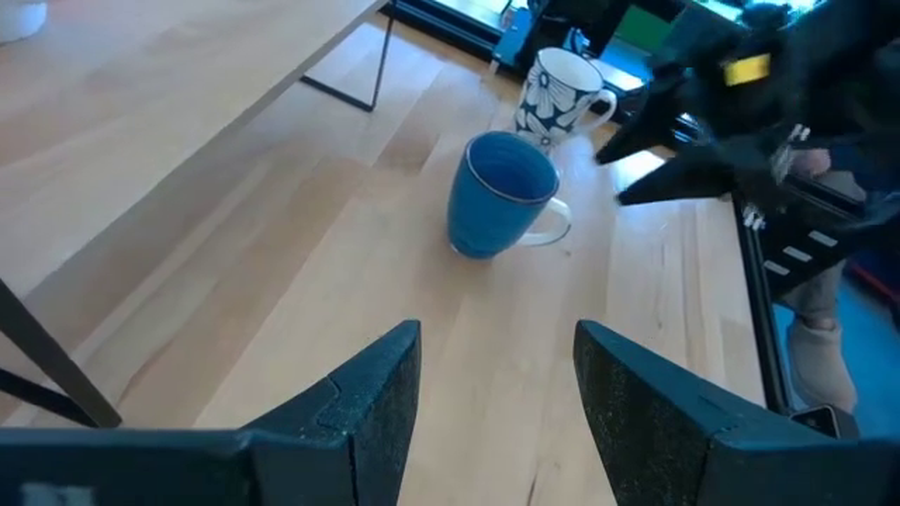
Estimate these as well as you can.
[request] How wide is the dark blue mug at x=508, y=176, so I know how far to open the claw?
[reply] 4 in
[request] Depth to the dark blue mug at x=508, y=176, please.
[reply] 18 in
